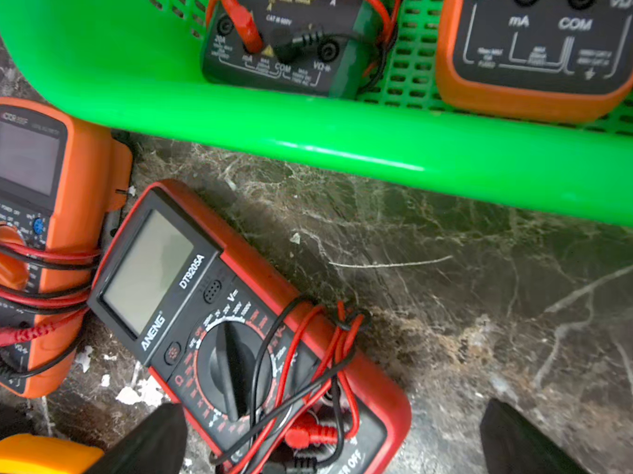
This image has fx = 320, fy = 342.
> How far are the pincers' tips from the bright green perforated plastic basket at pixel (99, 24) (mm)? Tell me briefly.
Looks like 164 millimeters.
> How far must the arm move sideways so the gripper is aligned with the red ANENG multimeter at pixel (190, 296) (mm)? Tell me briefly.
That's 79 millimeters left.
> If the end effector travels 60 millimeters straight along where it's pointed, does it stop short of the red ANENG multimeter at pixel (190, 296)?
yes
